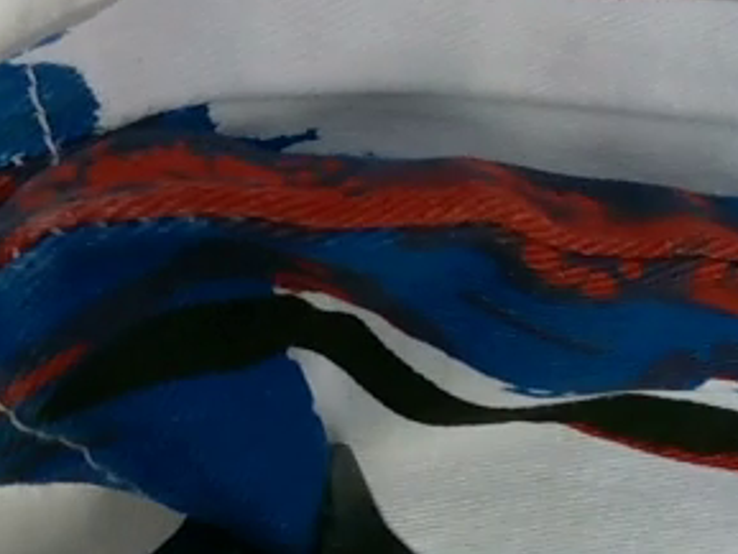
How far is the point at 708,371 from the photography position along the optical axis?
0.430 ft

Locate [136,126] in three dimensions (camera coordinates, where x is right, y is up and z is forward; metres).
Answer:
(-0.028, 0.018, 0.121)

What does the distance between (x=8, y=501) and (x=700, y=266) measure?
10.2 centimetres

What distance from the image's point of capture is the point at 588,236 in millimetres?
121

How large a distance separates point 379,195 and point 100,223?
0.032 m

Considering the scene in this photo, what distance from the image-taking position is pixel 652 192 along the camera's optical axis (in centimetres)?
12.8

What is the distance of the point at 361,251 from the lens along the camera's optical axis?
11.8 cm

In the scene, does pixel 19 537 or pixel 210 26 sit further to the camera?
pixel 19 537

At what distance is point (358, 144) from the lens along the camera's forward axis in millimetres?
126

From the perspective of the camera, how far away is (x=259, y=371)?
0.393 feet

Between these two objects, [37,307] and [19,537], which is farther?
[19,537]

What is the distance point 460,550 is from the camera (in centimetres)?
14.4

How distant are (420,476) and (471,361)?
2.3 centimetres

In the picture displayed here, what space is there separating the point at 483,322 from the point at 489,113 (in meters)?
0.027

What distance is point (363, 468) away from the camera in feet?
0.446

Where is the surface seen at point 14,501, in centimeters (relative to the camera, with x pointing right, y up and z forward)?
(-5.3, -3.4, 14.4)

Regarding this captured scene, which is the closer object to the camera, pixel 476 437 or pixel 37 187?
pixel 37 187

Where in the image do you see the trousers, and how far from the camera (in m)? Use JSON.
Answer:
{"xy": [537, 315], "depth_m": 0.123}
